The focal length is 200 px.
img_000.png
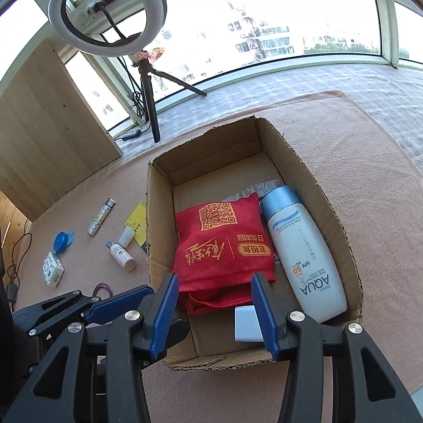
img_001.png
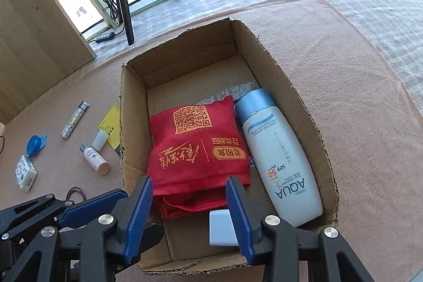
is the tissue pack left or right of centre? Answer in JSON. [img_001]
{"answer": "left"}
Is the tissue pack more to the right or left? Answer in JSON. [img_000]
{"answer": "left"}
